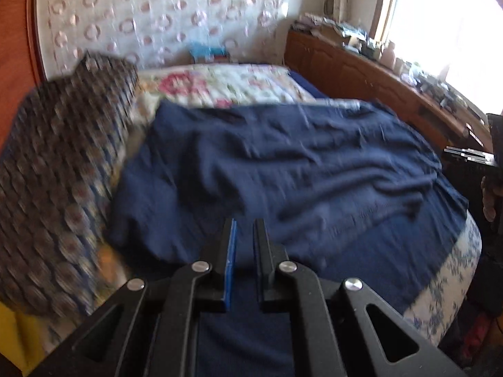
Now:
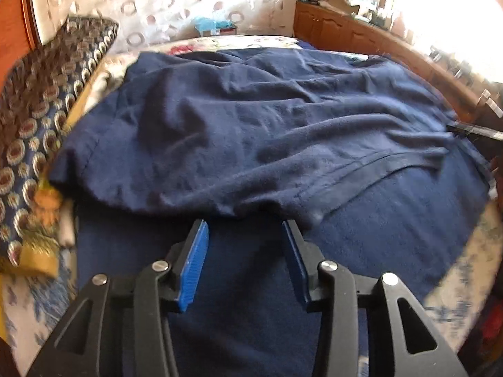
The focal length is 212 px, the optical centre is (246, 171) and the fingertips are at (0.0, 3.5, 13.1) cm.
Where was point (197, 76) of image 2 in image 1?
[224, 139]
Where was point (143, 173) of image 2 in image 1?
[190, 231]
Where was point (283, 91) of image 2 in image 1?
[293, 154]
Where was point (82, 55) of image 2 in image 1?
[115, 108]
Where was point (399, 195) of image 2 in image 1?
[382, 239]
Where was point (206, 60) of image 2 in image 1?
[226, 116]
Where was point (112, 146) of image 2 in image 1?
[159, 207]
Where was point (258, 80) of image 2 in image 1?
[272, 143]
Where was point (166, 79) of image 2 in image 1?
[197, 142]
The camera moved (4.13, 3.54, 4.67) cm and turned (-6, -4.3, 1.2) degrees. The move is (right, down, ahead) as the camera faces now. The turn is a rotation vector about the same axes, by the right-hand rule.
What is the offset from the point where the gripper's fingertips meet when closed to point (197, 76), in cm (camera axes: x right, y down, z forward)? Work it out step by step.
Same point in image 1: (224, 139)
Lens distortion: too large to triangulate
Depth ~ 20.2 cm
Right of the camera ~ -5.1 cm
Down from the camera ~ -10.0 cm
Offset = (right, down, depth) - fingertips = (-5.1, -10.0, 20.2) - (0.0, 3.5, 13.1) = (-5.1, -13.5, 7.1) cm
Would closing now pinch that exact spot? no
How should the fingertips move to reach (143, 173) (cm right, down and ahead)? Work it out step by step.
Same point in image 1: (190, 231)
Lens distortion: too large to triangulate
Depth ~ 14.3 cm
Right of the camera ~ -7.7 cm
Down from the camera ~ 0.1 cm
Offset = (right, down, depth) - fingertips = (-7.7, 0.1, 14.3) - (0.0, 3.5, 13.1) = (-7.7, -3.4, 1.2) cm
Would closing now pinch that exact spot? no
